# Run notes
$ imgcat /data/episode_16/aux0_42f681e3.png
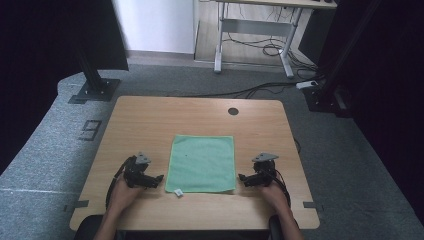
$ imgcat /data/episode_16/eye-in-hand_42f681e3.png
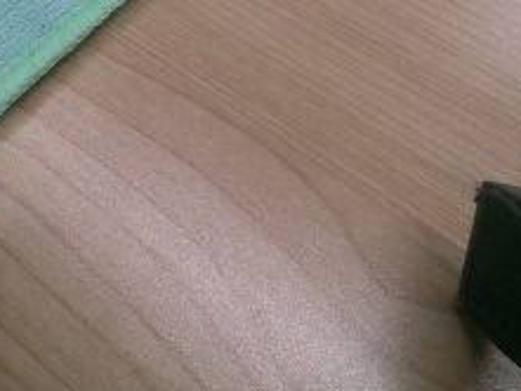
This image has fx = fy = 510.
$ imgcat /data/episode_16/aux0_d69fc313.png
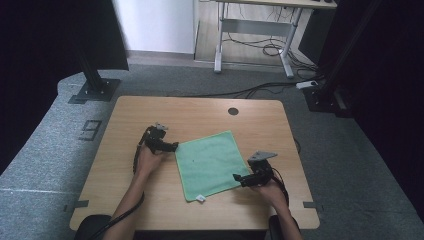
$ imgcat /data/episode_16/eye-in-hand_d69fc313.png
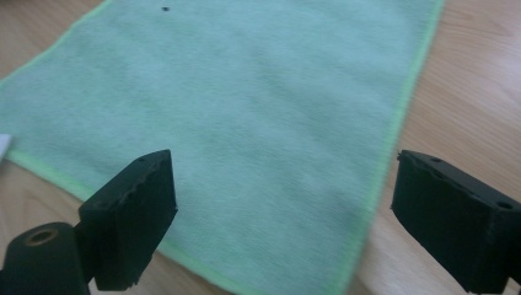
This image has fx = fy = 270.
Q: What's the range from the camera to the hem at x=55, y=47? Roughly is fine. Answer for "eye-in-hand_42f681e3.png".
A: approx. 4 inches
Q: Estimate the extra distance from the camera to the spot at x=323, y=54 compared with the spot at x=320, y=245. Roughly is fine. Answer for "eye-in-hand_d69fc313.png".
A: approx. 2 inches
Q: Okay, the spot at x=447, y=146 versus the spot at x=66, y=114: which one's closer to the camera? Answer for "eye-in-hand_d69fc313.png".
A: the spot at x=447, y=146
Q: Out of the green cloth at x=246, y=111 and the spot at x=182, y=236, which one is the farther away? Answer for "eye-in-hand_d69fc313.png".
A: the green cloth at x=246, y=111
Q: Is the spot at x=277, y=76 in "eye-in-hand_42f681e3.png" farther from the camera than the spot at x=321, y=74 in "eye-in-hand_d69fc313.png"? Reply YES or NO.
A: NO
